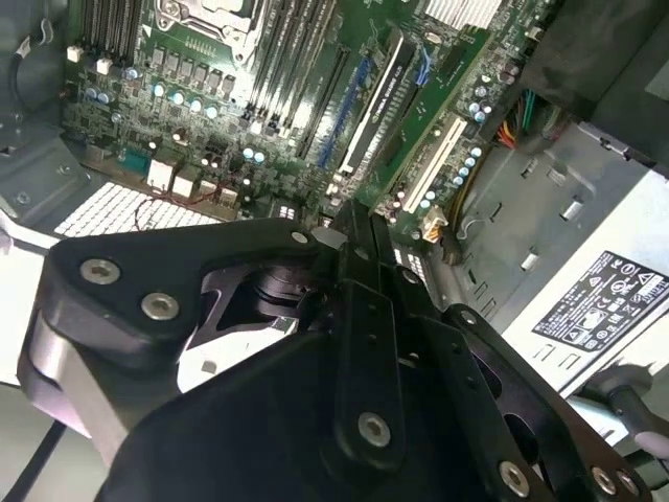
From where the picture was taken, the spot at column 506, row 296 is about 26.1cm away.
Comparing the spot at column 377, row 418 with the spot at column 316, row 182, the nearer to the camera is the spot at column 377, row 418.
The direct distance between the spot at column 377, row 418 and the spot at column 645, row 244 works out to 21.6cm.
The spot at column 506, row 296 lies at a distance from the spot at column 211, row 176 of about 24.7cm.
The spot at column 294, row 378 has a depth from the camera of 7.6cm.
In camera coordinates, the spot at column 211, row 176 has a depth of 34.9cm.
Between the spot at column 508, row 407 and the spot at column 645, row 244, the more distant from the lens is the spot at column 645, row 244.
